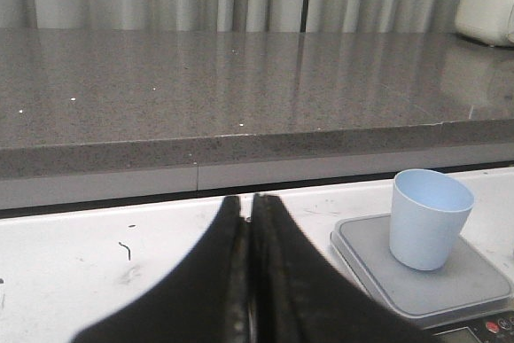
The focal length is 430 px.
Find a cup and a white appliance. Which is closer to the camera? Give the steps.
Cup: at (440, 196), depth ≈ 45.2 cm
White appliance: at (496, 14), depth ≈ 112.7 cm
Comparison: 45.2 < 112.7
Closer to the camera: cup
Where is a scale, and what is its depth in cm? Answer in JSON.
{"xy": [463, 301], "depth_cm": 41.6}
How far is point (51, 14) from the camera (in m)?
1.052
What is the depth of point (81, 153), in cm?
53.6
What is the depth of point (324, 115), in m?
0.663
